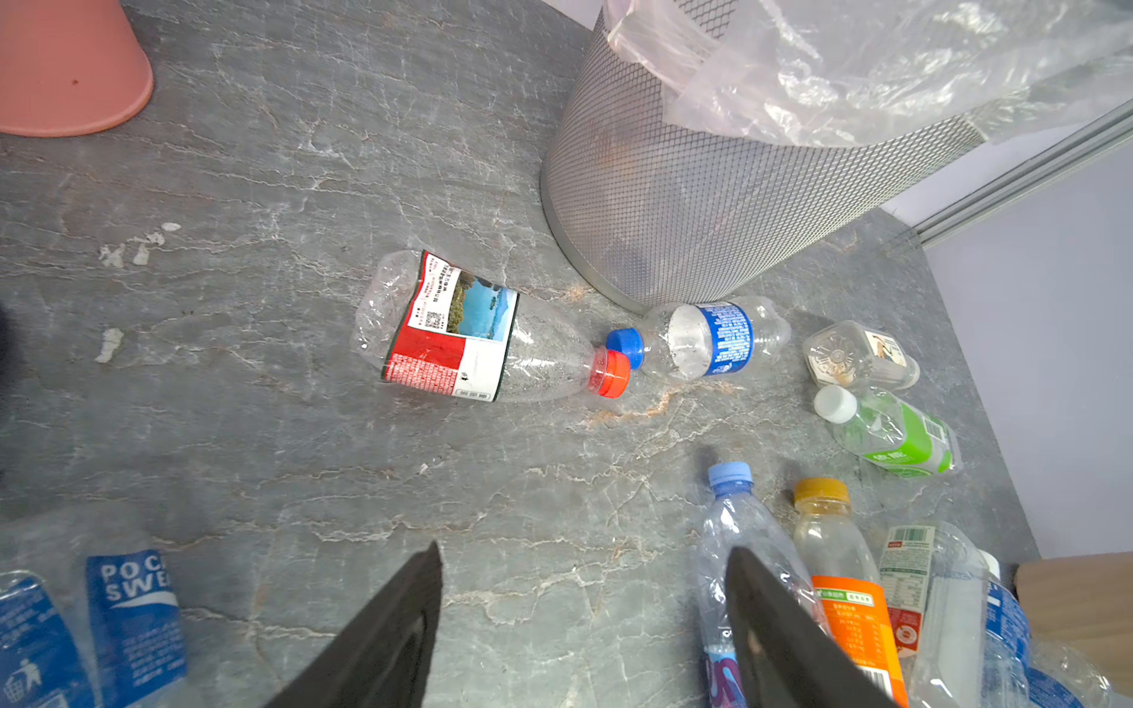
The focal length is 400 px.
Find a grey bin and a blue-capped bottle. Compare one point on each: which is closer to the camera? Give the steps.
Grey bin: at (678, 210), depth ≈ 25.9 cm
Blue-capped bottle: at (686, 343), depth ≈ 30.7 cm
Comparison: 25.9 < 30.7
Closer: grey bin
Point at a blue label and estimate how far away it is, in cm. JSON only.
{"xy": [136, 615], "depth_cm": 14.3}
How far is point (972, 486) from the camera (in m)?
0.509
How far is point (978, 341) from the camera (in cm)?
65.1
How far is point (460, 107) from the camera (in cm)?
35.5
